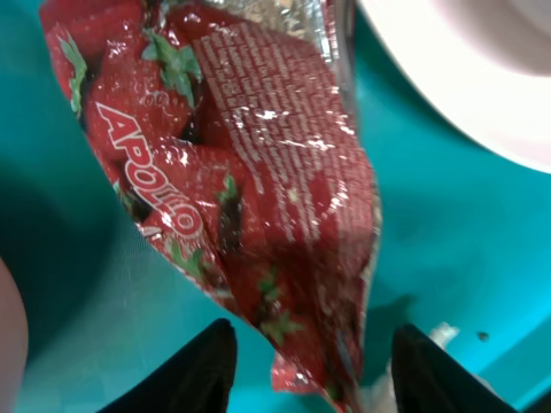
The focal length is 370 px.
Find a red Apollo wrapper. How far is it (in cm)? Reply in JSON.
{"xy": [203, 93], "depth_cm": 6.8}
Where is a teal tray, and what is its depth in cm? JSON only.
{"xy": [529, 256], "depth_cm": 13.9}
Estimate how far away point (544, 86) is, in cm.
10.2
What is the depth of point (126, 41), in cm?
6.6
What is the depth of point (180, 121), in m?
0.07
